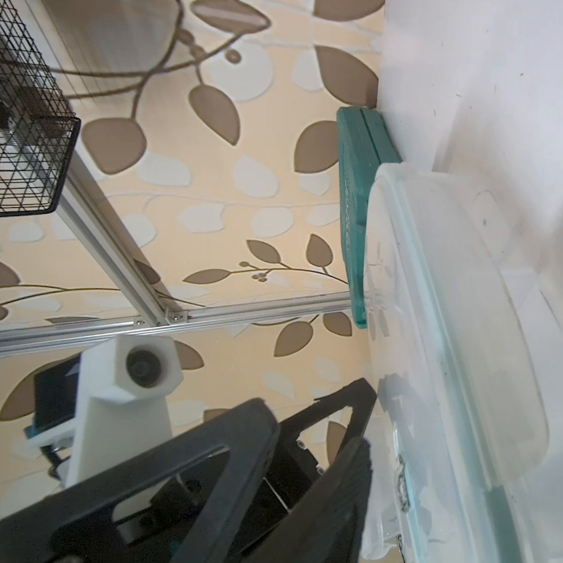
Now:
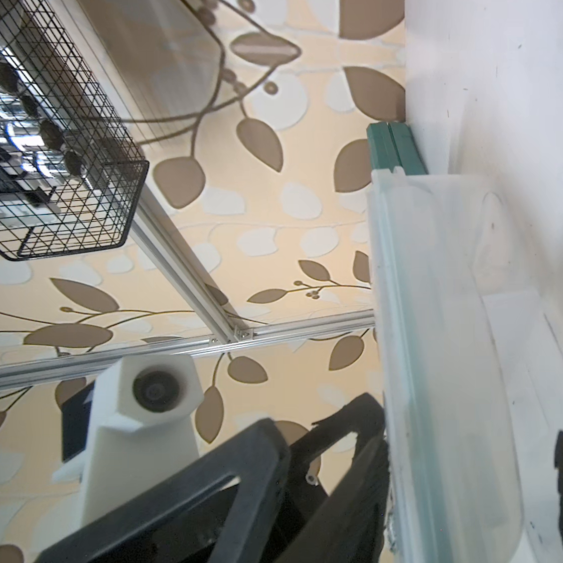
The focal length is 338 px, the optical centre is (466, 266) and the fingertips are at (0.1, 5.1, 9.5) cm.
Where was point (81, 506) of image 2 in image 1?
[75, 465]
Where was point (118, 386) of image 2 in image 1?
[114, 360]
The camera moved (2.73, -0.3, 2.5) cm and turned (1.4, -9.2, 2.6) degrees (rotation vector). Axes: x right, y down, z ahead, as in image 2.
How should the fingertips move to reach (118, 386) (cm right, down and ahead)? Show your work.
Same point in image 1: (114, 360)
Lens distortion: small
With the camera's turn undone = (114, 360) rotated by (-1.4, 9.2, -2.6) degrees = (214, 369)
Parallax in x = 214 - 118 = 96 px
Pixels from centre = 214 - 466 = -252 px
Depth = (focal length × move right - pixels from centre × move ahead) / parallax = (338 × 2.73 - (-252) × 2.5) / 96 = (922.74 - (-630)) / 96 = 1552.74 / 96 = 16.2 cm
Right of the camera ≈ -16.8 cm
Down from the camera ≈ 5.4 cm
Offset = (right, down, depth) - fingertips = (-16.8, 5.4, 16.2) - (0.1, 5.1, 9.5) = (-16.9, 0.3, 6.7) cm
Is that point where the fingertips would close? no
